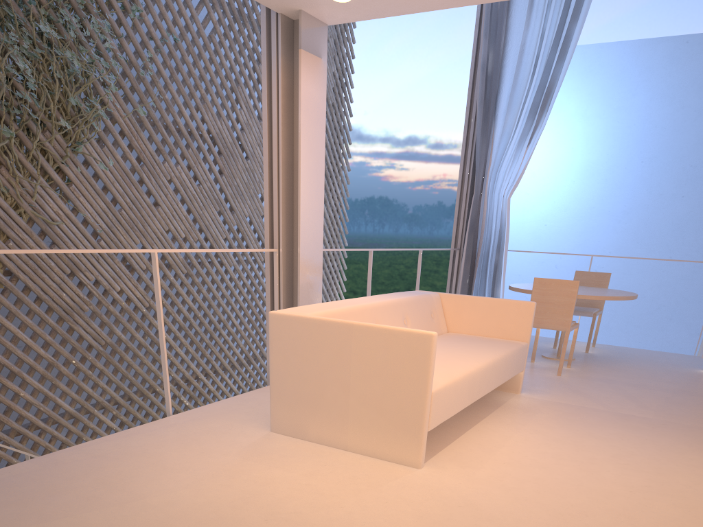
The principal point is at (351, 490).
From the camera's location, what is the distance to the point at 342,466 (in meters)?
1.48

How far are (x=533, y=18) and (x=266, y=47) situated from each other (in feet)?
6.47

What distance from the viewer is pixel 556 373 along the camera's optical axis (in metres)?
2.62

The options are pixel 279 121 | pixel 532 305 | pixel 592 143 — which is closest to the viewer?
pixel 279 121

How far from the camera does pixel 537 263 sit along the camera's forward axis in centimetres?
902

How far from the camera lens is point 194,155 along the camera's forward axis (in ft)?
11.8

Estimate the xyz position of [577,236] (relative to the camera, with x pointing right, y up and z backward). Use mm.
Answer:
(3446, 3874, -8606)

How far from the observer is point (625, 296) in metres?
2.60

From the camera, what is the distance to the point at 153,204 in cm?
346

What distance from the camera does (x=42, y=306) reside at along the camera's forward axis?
427cm

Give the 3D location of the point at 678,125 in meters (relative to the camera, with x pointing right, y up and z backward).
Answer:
(4.38, 4.89, -7.57)

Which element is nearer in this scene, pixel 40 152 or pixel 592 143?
pixel 40 152

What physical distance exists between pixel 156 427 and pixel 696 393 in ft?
7.10

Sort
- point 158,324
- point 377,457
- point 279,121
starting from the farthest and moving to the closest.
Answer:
point 279,121 → point 158,324 → point 377,457

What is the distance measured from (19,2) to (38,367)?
1660mm

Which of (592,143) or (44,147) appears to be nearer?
(44,147)

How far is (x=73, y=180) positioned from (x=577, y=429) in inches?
108

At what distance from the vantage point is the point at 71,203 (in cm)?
427

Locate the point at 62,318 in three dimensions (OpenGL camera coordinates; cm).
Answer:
(-153, 91, -299)

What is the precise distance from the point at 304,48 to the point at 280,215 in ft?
1.59

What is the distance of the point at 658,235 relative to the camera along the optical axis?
810 cm

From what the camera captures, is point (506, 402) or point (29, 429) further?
point (29, 429)

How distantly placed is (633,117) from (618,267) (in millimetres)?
1922
